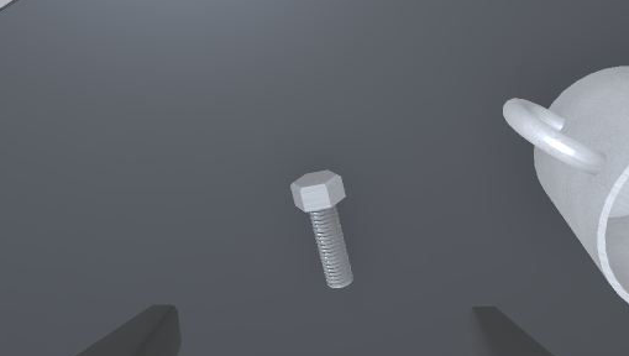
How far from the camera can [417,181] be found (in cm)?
33.5

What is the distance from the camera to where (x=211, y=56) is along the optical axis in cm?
32.3

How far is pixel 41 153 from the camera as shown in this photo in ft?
1.157

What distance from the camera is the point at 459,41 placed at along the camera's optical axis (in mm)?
306

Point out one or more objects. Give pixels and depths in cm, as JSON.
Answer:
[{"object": "bolt", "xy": [325, 221], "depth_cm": 32.9}]

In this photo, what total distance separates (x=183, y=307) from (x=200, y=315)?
12 mm

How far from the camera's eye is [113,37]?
32.5cm

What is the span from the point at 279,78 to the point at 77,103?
0.113 m

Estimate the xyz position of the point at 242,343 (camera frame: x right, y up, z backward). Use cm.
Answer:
(-4.5, -10.6, -38.5)

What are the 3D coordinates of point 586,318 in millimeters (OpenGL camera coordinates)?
(169, -87, -354)

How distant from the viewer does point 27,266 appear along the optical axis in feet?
1.248

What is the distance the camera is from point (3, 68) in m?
0.337

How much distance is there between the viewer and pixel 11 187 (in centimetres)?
36.2
